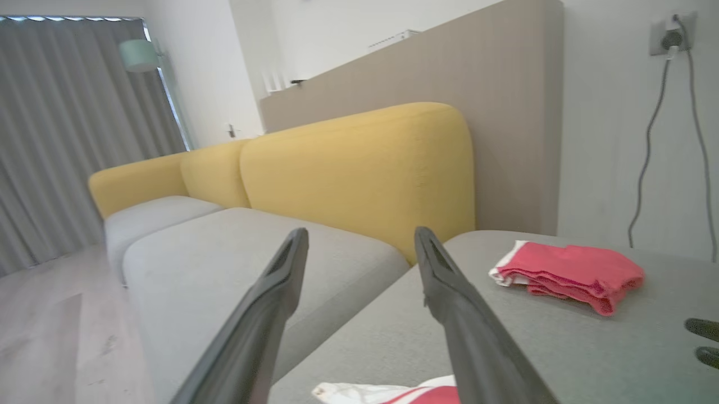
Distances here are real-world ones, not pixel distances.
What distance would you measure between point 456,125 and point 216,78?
1.855m

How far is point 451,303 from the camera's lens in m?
0.075

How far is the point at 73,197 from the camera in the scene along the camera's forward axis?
94.17 inches

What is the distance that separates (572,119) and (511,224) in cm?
39.5

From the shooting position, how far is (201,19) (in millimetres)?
1770

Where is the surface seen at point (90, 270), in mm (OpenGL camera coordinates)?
(-1893, -394, -1848)

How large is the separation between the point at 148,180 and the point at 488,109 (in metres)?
2.442

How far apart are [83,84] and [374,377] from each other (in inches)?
138.63

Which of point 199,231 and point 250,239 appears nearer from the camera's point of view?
point 250,239

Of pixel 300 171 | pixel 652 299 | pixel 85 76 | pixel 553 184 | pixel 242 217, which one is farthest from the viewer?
pixel 85 76

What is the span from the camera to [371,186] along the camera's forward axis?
2.546 feet

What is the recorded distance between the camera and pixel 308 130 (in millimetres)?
999

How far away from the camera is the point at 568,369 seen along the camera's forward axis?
27.5 cm

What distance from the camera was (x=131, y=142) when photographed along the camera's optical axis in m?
2.652

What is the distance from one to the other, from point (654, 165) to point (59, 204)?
3882mm

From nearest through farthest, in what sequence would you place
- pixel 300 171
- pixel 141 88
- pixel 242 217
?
pixel 300 171, pixel 242 217, pixel 141 88

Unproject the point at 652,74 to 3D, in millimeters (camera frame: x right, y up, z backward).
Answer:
(794, 382, -694)

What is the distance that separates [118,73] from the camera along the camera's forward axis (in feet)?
8.240

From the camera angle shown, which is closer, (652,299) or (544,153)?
(652,299)

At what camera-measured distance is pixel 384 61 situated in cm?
97.8

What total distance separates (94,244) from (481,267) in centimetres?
338.2

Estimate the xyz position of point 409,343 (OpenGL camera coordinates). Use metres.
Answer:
(0.063, -0.166, -0.350)

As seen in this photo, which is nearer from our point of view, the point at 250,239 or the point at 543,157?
the point at 543,157
